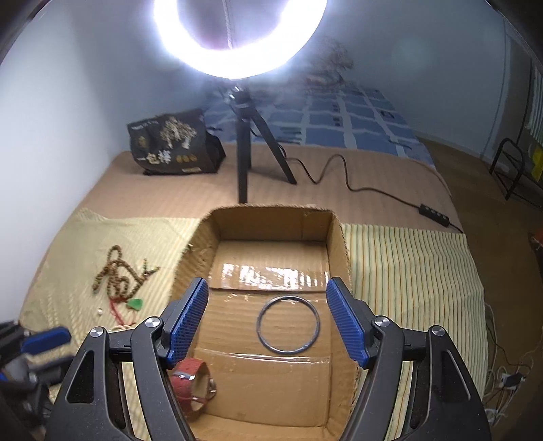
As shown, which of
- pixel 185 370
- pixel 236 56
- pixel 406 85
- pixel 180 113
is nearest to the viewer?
pixel 185 370

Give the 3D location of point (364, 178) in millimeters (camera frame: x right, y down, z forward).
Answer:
(196, -95, 380)

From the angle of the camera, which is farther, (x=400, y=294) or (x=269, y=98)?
(x=269, y=98)

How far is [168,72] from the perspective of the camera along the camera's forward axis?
665 mm

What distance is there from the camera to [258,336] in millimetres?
210

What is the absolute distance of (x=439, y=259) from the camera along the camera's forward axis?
0.774 feet

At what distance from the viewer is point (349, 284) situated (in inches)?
7.22

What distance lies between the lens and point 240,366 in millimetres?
186

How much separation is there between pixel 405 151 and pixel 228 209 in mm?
520

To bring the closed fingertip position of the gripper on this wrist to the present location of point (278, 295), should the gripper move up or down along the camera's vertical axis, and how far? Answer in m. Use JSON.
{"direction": "down", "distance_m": 0.047}

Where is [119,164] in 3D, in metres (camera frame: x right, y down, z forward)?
(-0.484, -0.202, 0.540)

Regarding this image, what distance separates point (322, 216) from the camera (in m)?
0.249

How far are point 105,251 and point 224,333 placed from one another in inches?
11.60

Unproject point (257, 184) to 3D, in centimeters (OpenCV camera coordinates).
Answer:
(-1.9, -8.1, 39.9)

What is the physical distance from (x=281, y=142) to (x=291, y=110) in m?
0.297

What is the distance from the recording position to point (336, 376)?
15.9 cm

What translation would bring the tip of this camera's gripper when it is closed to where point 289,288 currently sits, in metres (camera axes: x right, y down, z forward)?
(0.026, 0.040, 0.114)

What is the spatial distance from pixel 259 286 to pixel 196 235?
0.324 ft

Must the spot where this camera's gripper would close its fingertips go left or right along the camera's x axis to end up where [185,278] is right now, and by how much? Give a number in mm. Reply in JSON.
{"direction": "left", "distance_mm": 93}

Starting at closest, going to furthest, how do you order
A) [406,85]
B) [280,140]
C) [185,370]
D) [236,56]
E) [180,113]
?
[185,370], [236,56], [180,113], [280,140], [406,85]

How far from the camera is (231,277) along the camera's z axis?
26.0 cm

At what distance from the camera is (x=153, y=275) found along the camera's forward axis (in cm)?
27.8

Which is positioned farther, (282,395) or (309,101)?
(309,101)

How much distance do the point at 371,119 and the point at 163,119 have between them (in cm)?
69.0

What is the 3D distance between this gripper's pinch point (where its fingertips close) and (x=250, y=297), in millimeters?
125

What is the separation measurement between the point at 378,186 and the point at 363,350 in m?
0.373
